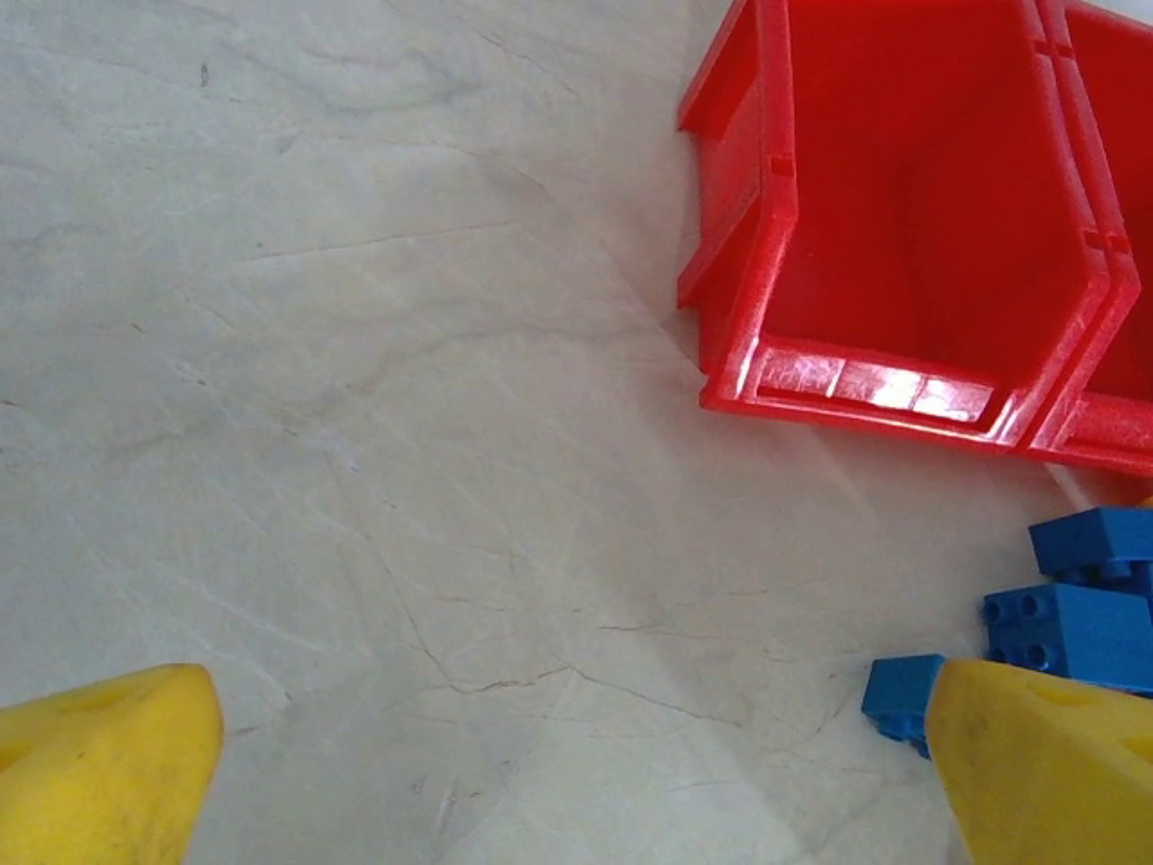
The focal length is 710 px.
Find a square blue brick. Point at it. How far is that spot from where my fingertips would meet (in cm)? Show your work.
Where the fingertips would meet: at (572, 702), depth ≈ 9.3 cm
Square blue brick: at (898, 689), depth ≈ 22.5 cm
Forward = object depth − fingertip depth = 22.5 − 9.3 = 13.2 cm
Right of the fingertips ≈ 10.6 cm
Down from the fingertips ≈ 4.6 cm
Distance = √(forward² + right² + down²) = √(13.2² + 10.6² + 4.6²) = 17.5 cm
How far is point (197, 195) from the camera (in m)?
0.246
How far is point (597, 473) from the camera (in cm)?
24.5
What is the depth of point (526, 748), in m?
0.208
